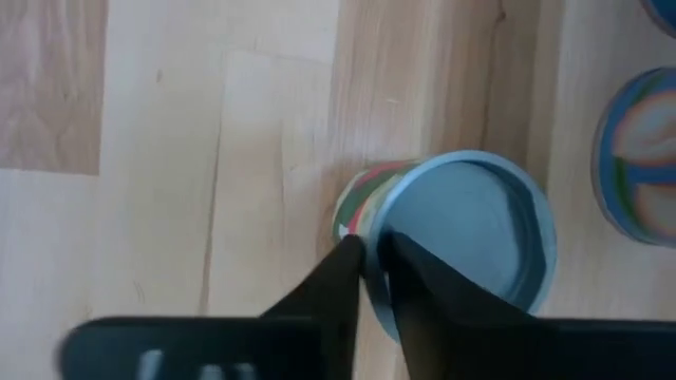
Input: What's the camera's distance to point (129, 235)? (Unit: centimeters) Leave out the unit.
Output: 12.6
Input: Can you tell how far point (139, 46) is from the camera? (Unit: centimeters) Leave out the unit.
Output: 12.3
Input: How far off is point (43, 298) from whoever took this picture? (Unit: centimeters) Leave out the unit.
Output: 12.1
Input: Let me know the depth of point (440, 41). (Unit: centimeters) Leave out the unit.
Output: 14.7
